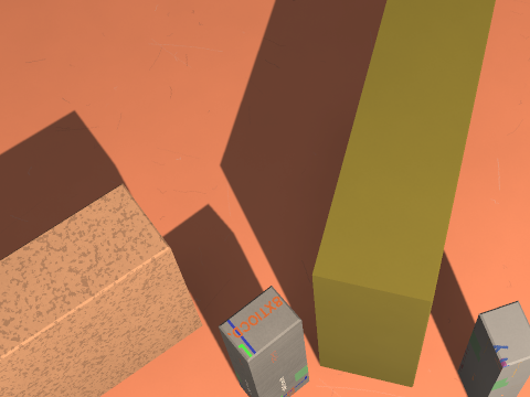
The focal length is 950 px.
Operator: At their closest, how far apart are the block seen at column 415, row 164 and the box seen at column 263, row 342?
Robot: 0.009 m
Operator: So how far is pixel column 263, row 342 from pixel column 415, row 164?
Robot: 0.090 m
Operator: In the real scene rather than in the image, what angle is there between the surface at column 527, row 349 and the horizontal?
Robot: 0 degrees
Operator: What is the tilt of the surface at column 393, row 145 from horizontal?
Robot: 0 degrees
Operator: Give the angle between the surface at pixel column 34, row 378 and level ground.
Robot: 90 degrees
